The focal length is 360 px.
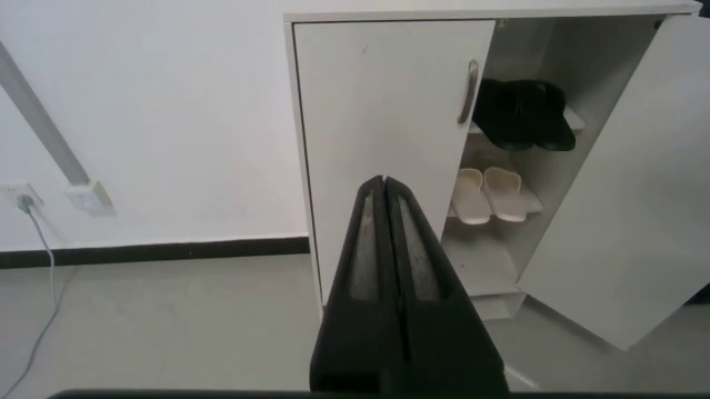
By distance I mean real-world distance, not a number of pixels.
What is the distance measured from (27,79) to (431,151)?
0.775 meters

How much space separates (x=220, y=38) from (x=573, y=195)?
27.44 inches

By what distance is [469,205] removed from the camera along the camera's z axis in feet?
2.468

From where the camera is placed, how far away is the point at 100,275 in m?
1.015

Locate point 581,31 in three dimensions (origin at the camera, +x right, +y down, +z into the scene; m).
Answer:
(0.386, -0.286, 0.627)

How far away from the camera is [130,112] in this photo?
2.478 ft

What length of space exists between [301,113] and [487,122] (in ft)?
1.033

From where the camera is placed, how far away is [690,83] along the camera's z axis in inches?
18.81

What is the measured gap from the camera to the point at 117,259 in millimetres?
1030

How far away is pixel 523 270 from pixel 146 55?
0.889m

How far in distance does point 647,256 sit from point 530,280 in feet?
0.771

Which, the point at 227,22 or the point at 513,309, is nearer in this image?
the point at 227,22

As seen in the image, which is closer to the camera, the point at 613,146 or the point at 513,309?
the point at 613,146

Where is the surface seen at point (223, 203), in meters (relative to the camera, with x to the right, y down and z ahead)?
(-0.338, 0.011, 0.936)

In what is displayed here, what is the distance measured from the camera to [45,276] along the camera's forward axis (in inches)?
39.97

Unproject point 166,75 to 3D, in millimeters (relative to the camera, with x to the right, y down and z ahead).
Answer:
(-368, -242, 710)

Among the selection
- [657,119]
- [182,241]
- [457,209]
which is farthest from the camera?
[182,241]

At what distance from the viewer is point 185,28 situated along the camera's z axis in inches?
25.98

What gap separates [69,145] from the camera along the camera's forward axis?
0.794 meters

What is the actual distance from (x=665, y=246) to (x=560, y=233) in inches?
6.13

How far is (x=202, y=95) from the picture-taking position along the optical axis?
73.9 cm

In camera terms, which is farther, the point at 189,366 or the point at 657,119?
the point at 189,366

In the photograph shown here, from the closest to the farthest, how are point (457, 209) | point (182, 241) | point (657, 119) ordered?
point (657, 119) < point (457, 209) < point (182, 241)
